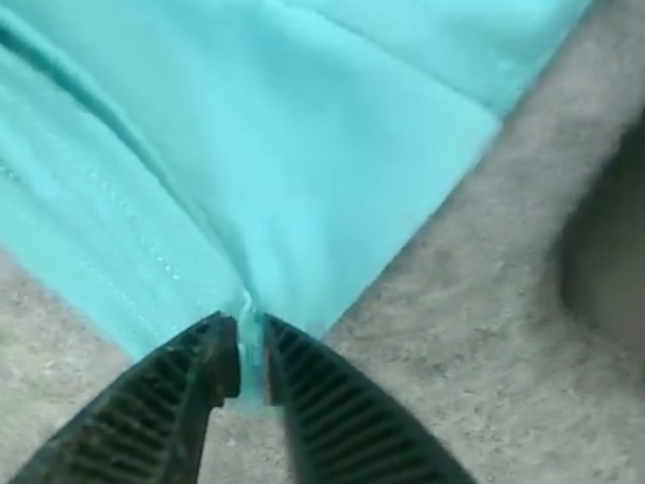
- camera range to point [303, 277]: 5.7 in
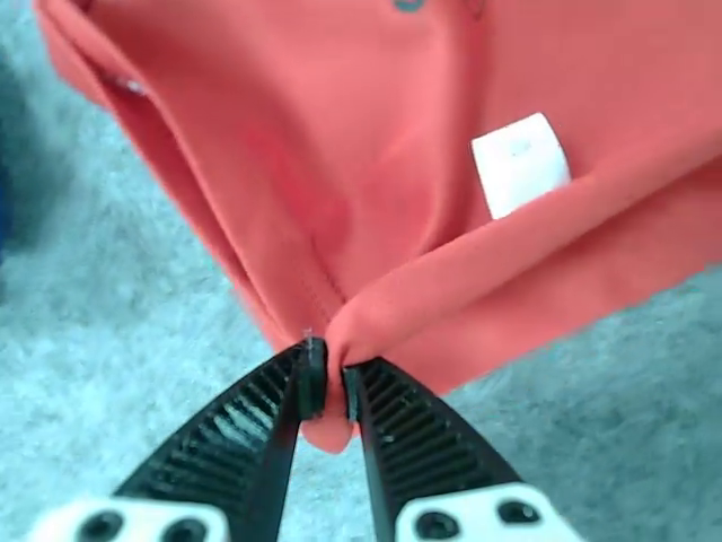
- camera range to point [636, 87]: 4.8 in
